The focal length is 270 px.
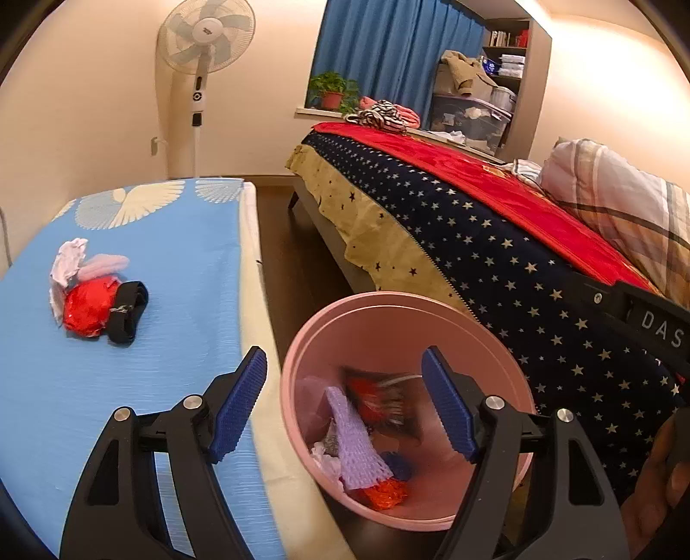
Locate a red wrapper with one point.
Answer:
[89,308]

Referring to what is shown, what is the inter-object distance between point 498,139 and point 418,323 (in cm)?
242.6

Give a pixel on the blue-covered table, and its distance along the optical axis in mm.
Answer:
(151, 345), 175 mm

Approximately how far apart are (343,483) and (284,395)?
0.587 feet

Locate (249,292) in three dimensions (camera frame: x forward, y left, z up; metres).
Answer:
(0.245, 0.092, -0.011)

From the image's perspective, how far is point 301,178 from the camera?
1033 millimetres

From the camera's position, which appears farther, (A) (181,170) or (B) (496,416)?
(A) (181,170)

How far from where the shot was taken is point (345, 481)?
24.9cm

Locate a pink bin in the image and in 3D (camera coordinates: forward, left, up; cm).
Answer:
[388,315], at (30.6, -5.1, -4.0)

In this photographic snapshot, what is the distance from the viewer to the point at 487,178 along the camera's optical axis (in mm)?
380

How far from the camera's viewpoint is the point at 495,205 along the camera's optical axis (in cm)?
27.7

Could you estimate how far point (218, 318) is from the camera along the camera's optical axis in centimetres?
20.7

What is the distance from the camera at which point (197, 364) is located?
6.74 inches

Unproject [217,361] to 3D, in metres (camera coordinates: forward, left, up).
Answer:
(0.173, 0.093, -0.059)

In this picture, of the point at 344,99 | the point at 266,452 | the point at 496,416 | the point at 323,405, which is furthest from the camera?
the point at 344,99

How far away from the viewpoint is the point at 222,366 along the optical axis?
170 mm

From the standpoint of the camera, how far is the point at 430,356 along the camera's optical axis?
104 mm

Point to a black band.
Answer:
[127,310]

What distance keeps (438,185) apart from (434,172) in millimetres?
30

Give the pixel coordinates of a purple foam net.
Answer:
[356,444]

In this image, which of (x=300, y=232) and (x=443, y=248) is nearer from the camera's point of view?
(x=443, y=248)

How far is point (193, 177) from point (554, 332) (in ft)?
4.82
